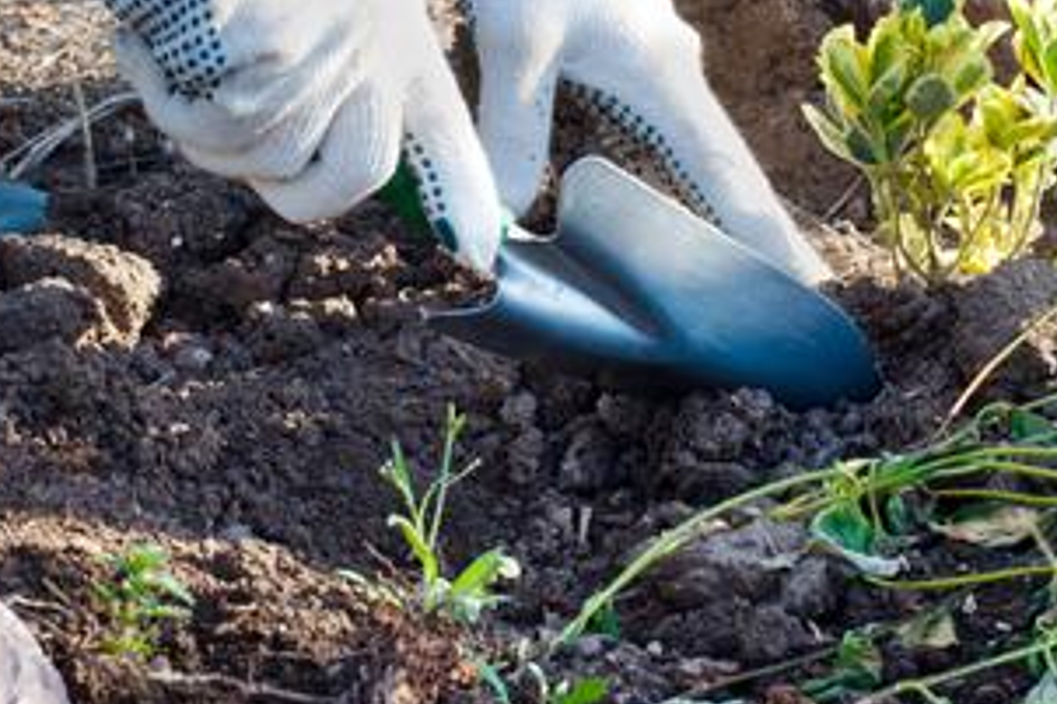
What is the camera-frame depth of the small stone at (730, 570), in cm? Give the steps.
Edge pixels: (651, 570), (808, 557)
Actual size across the view ≈ 9.1 cm
Size in pixels = √((808 - 651)² + (570 - 557)²) = 158 px
Focal length ≈ 3480 px
Depth = focal length · actual size / size in pixels = 3480 · 9.1 / 158 = 200.4 cm
